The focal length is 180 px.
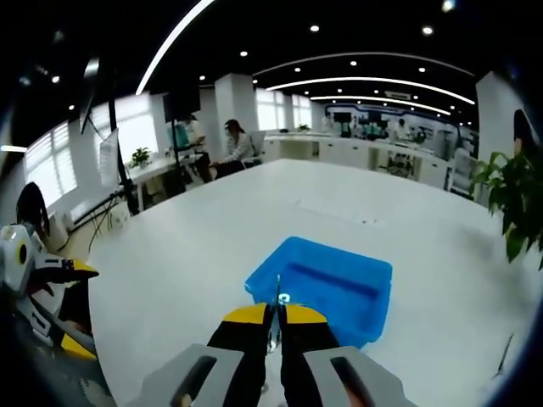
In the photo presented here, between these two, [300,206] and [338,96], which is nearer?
[300,206]

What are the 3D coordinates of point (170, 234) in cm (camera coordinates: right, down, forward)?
(-26.7, 4.4, 41.2)

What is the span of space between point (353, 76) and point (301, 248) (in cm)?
502.0

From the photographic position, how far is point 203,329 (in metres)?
0.194

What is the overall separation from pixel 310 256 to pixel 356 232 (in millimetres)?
159

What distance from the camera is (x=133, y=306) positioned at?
21.0cm

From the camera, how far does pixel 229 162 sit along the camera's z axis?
82.00 inches

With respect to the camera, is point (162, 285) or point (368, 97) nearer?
point (162, 285)

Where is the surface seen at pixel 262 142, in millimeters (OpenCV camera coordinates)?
(-149, -1010, 2246)

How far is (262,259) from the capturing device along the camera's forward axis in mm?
316

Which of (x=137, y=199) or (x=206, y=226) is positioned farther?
(x=137, y=199)

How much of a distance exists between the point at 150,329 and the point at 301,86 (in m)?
6.561

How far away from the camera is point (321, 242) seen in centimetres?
34.8

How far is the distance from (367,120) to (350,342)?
5.733 metres

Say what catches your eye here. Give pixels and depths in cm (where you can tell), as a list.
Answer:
- container (339, 292): 23.4 cm
- small washer (283, 298)

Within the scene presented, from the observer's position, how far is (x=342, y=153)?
2.345m

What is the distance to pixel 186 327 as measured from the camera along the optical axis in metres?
0.193

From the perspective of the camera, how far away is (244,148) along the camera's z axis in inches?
83.92
